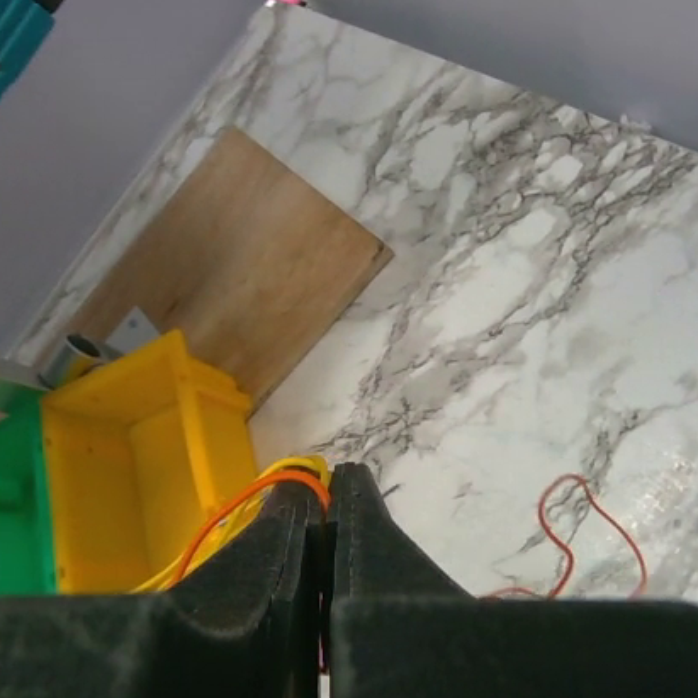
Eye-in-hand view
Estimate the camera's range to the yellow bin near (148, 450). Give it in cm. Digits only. 50
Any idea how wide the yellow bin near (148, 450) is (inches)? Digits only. 5
